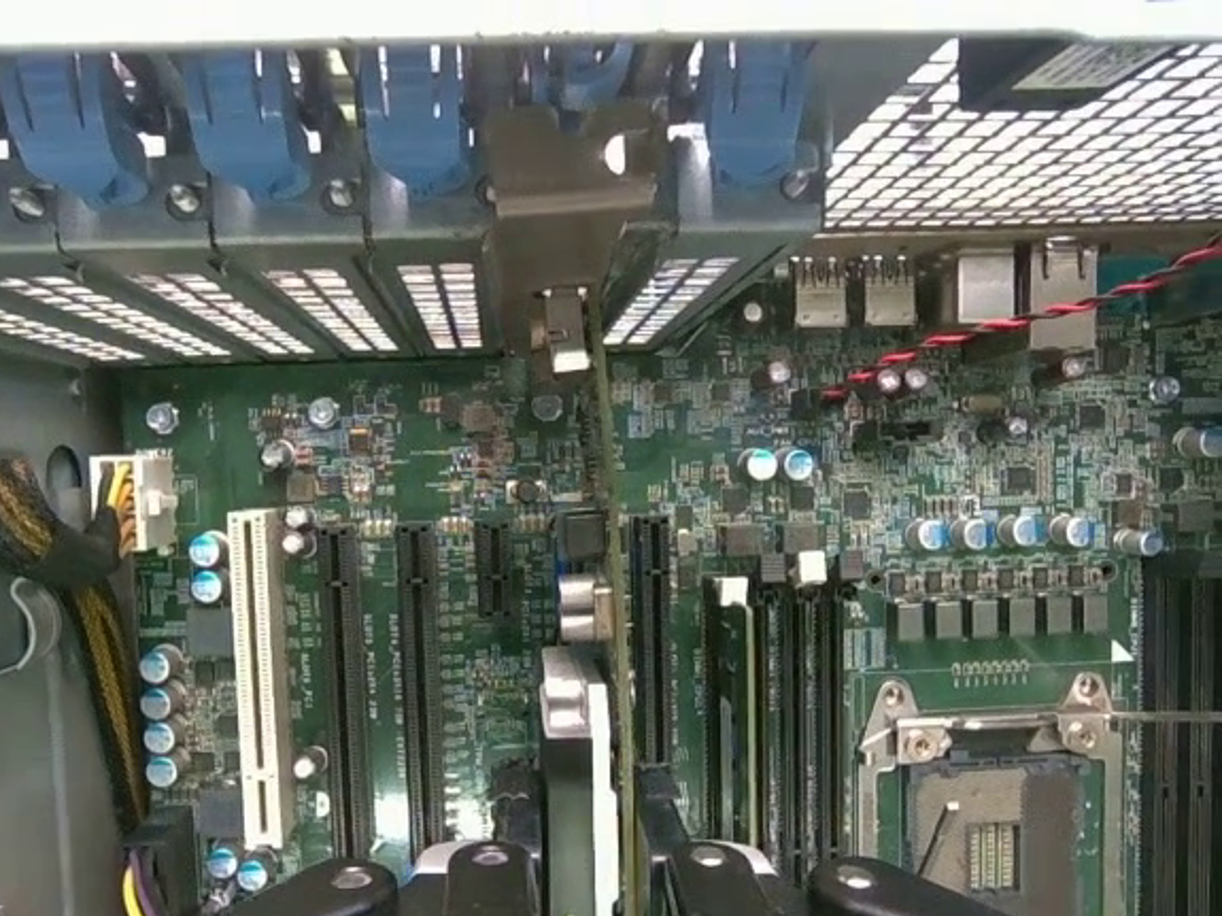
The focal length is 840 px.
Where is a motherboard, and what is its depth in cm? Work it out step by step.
Location: (885, 583)
Edges: (137, 571), (1143, 635)
Span in the image = √((1143 - 137)² + (635 - 571)²) = 1008 px
Real span ≈ 27.6 cm
Depth = focal length · real span / span in the image = 840 · 27.6 / 1008 = 23.0 cm
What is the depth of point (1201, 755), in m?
0.233
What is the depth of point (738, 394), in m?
0.224
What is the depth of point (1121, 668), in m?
0.232
